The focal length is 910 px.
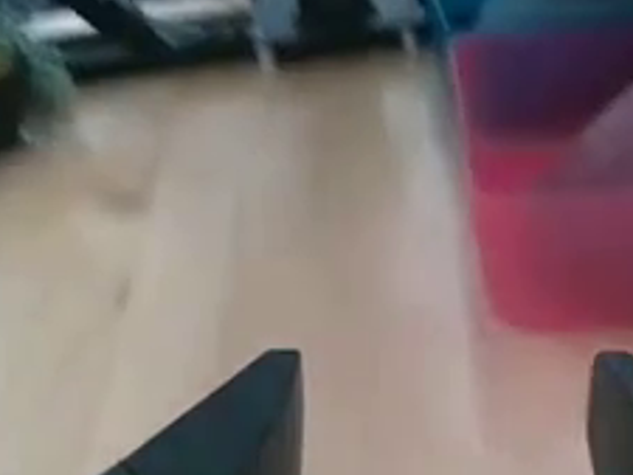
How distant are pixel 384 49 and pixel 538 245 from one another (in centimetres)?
36.2

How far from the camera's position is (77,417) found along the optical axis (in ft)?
1.223

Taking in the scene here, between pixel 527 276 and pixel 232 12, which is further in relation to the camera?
pixel 232 12

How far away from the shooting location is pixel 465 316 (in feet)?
1.287

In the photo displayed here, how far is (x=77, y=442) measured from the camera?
1.179 feet

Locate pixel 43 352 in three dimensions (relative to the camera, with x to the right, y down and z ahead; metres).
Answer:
(-0.121, 0.052, 0.415)

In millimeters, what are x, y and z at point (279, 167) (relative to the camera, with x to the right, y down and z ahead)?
(-20, -41, 541)

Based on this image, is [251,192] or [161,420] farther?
[251,192]

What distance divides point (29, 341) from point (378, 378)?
16.5cm

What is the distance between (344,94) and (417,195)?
0.508ft

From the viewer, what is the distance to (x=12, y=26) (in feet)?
2.147

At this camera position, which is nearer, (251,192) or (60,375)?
(60,375)

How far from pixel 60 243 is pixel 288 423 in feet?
1.403

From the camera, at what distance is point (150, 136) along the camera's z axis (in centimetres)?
60.5

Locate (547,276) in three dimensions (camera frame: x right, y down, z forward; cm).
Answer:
(9.2, 1.6, 36.1)

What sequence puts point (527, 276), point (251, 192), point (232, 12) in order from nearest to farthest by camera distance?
point (527, 276) → point (251, 192) → point (232, 12)

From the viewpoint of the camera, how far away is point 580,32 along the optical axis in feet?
1.616

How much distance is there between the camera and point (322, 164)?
1.748 ft

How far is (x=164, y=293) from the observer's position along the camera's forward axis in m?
0.441

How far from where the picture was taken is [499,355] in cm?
36.7

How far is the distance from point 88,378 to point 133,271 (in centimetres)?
8.2

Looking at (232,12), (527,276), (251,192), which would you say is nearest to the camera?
(527,276)

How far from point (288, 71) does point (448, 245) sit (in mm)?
273
